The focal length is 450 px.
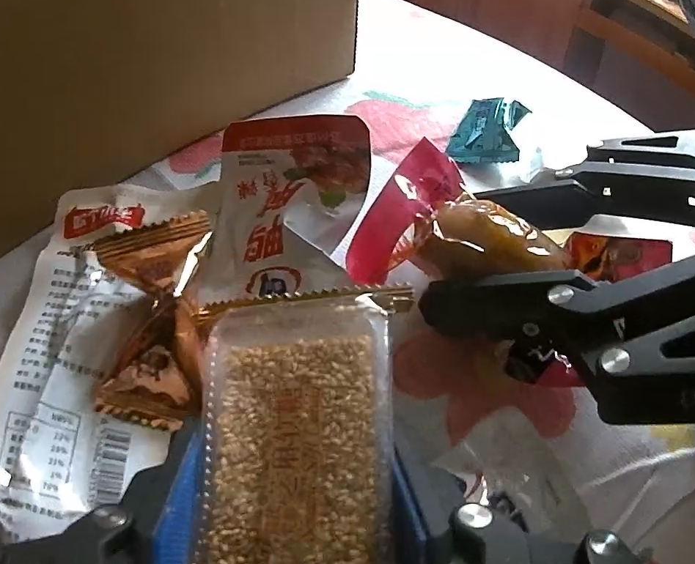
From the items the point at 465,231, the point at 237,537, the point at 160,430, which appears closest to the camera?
the point at 237,537

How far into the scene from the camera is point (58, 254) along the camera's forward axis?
15.2 centimetres

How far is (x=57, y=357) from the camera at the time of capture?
114 mm

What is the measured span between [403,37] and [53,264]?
29.6cm

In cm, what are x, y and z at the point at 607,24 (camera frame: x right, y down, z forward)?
(71.8, -69.7, 91.8)

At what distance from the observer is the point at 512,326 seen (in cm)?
12.4

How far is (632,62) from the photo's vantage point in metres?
0.932

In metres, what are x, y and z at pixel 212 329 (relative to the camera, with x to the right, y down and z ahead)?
(-0.039, 0.013, 0.125)

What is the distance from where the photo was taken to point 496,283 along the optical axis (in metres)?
0.126

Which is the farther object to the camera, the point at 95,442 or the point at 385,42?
the point at 385,42

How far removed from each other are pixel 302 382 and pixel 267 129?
0.107 m

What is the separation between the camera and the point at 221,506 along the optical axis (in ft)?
0.304

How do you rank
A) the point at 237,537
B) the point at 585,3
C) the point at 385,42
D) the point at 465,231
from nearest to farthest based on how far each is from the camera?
the point at 237,537 < the point at 465,231 < the point at 385,42 < the point at 585,3

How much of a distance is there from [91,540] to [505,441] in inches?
4.60

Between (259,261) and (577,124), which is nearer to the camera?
(259,261)

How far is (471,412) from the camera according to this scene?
0.441 ft

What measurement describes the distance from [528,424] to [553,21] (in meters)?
1.319

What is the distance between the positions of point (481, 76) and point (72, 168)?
25.9 centimetres

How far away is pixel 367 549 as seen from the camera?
0.281ft

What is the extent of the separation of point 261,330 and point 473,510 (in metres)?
0.073

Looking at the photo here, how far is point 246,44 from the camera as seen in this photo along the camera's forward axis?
0.194 metres

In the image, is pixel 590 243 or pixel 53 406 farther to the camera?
pixel 590 243

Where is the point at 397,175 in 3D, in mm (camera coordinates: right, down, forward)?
(18, -38, 156)
